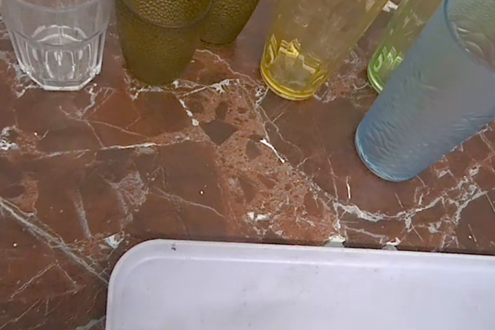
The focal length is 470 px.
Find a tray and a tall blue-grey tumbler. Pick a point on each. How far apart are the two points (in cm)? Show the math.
Tray: at (472, 328), depth ≈ 36.7 cm
Tall blue-grey tumbler: at (481, 57), depth ≈ 31.1 cm
Difference in the image plane ≈ 18.5 cm
Depth difference = 36.7 − 31.1 = 5.6 cm
Straight-line distance = √(difference in the image plane² + depth difference²) = √(18.5² + 5.6²) = 19.3 cm
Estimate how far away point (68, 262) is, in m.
0.322
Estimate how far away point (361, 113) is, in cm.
44.5
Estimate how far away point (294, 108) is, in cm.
42.9
